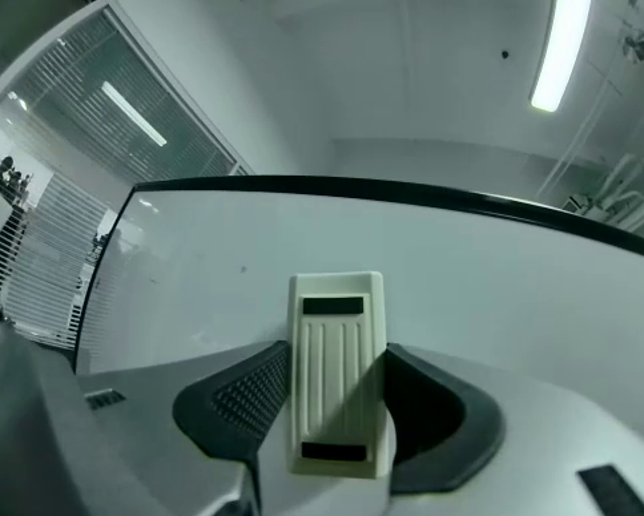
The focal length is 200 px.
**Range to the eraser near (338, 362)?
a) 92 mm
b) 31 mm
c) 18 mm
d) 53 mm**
a

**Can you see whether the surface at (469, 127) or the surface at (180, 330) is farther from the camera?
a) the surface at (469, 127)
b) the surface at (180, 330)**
a

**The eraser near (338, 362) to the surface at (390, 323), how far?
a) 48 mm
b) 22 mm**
a

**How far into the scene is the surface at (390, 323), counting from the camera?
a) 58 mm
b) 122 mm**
b

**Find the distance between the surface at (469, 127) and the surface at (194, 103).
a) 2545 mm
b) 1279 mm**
a

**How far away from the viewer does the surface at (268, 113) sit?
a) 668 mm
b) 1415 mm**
b

